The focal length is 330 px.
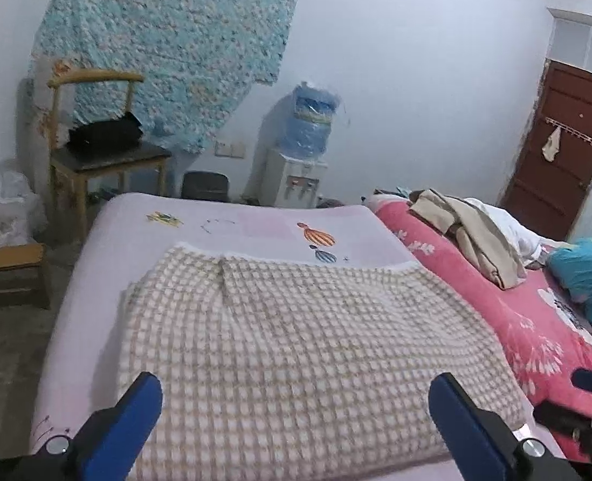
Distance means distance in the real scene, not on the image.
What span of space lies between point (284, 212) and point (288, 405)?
1.717 ft

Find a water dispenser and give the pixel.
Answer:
(302,156)

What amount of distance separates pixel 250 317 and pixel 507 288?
592 mm

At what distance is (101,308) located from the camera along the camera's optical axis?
0.341 m

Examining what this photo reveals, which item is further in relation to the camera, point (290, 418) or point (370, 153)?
point (370, 153)

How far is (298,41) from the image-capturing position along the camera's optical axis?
5.301ft

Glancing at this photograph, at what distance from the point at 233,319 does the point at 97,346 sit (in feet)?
0.502

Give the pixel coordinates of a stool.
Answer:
(8, 274)

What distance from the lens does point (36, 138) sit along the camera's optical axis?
119.4 cm

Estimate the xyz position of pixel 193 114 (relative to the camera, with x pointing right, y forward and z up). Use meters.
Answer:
(-0.532, 1.631, 0.682)

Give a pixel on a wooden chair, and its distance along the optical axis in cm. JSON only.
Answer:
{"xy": [103, 150], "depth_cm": 101.9}

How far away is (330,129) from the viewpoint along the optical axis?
1930 mm

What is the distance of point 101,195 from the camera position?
1.557 m

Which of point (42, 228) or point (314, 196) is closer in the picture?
point (42, 228)

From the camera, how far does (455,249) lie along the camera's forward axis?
0.698 m

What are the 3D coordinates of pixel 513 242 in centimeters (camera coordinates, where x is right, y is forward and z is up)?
(54.7, 71.4, 1.2)

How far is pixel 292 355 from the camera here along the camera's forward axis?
289 millimetres

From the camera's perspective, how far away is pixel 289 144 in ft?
5.792

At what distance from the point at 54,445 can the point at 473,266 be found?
758mm

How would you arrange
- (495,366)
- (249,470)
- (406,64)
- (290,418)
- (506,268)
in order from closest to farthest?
(249,470) < (290,418) < (495,366) < (506,268) < (406,64)
